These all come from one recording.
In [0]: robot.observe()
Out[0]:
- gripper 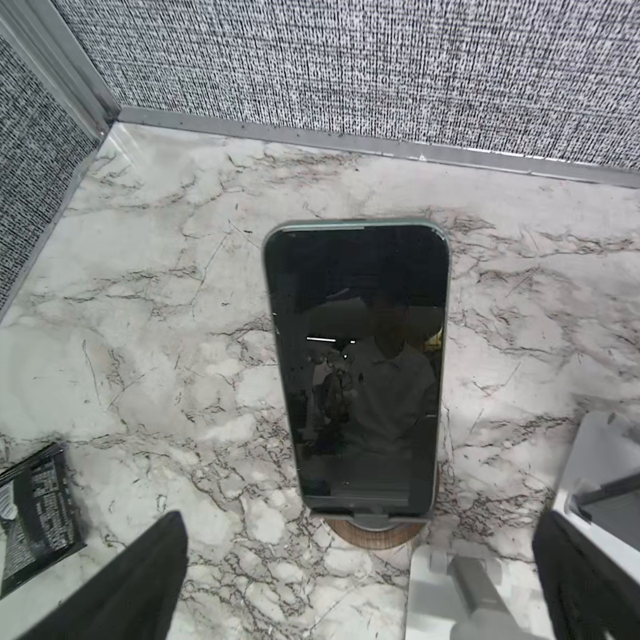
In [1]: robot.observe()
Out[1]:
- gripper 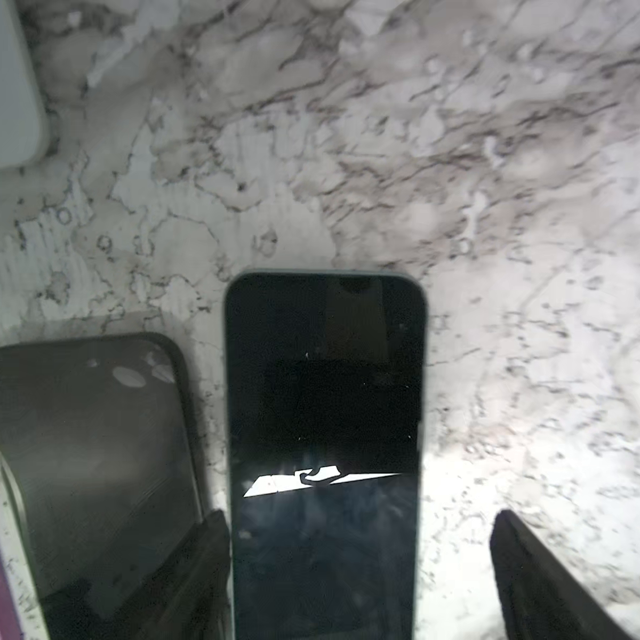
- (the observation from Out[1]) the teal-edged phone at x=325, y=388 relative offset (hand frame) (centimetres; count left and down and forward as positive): (1.0, -1.4, 4.2)
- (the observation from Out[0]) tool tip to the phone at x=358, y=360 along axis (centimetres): 6.9
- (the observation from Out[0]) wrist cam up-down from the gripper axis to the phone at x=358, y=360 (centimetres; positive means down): -0.8
